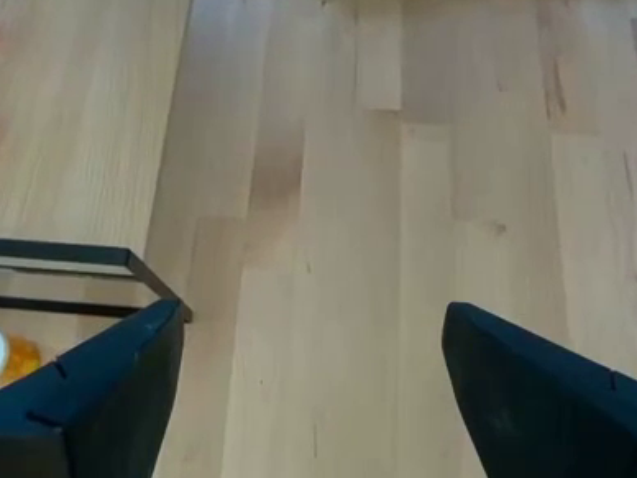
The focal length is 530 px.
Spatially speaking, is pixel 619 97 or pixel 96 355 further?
pixel 619 97

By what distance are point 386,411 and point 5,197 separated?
1.083 ft

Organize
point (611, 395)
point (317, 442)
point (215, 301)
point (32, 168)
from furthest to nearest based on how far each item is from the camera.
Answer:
point (215, 301) > point (317, 442) > point (32, 168) > point (611, 395)

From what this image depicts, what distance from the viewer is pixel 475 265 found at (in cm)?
48.7

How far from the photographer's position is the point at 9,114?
1.179 feet

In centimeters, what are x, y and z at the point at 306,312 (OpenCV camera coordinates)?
(-1.2, 6.4, 46.6)

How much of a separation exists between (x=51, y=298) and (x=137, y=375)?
0.443m

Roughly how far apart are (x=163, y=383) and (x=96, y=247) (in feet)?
0.756

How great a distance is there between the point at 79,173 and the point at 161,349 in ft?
0.976

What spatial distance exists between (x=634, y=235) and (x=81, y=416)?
541 mm

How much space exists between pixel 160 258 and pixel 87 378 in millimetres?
426

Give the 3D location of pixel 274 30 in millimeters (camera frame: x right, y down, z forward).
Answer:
(-48, -225, 569)

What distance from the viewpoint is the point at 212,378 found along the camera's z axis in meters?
0.444

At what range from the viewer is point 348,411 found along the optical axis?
44.0 centimetres

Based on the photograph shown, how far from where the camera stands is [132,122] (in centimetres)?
35.9

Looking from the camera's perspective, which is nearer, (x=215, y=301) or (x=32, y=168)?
(x=32, y=168)

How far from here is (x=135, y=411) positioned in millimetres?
77

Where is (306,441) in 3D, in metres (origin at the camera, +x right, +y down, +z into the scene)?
(-0.011, 0.163, 0.431)

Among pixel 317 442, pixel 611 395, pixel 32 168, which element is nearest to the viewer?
pixel 611 395

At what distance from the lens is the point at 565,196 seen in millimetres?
513

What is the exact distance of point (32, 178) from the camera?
343 mm

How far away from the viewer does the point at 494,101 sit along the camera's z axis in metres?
0.547

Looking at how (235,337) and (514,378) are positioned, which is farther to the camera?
(235,337)
